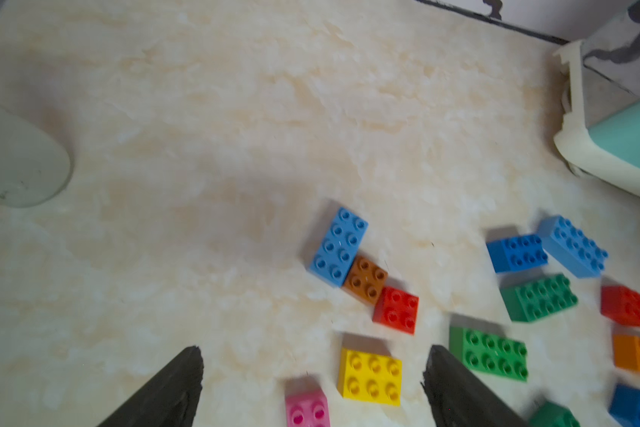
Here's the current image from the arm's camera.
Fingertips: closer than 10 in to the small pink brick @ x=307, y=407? Yep.
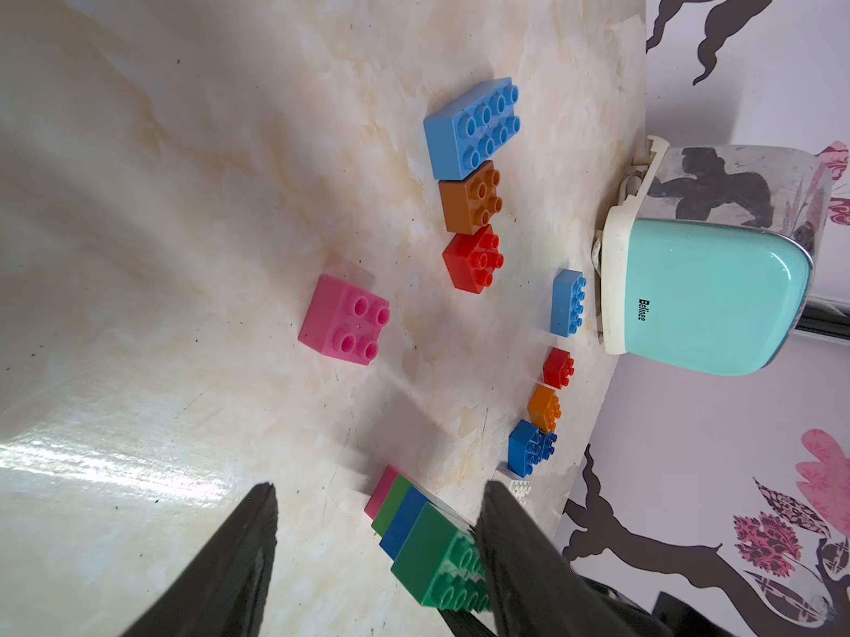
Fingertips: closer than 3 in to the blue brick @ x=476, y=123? Nope.
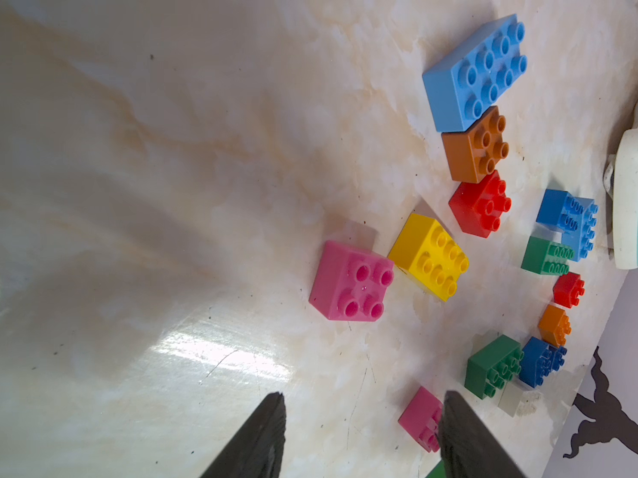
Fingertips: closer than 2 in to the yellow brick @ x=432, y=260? Nope.
